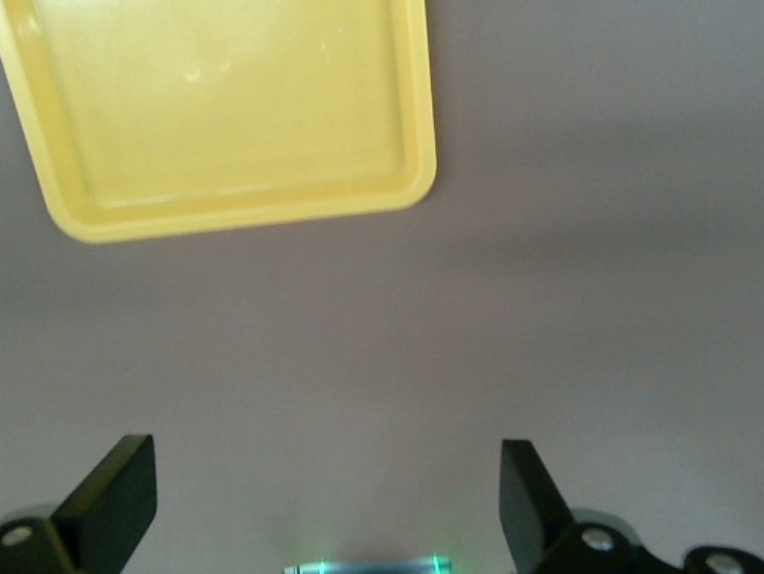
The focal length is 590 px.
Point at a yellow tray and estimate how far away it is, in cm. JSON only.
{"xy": [210, 67], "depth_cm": 49.4}
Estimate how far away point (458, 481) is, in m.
0.65
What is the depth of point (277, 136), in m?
0.52
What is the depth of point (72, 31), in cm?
48.1
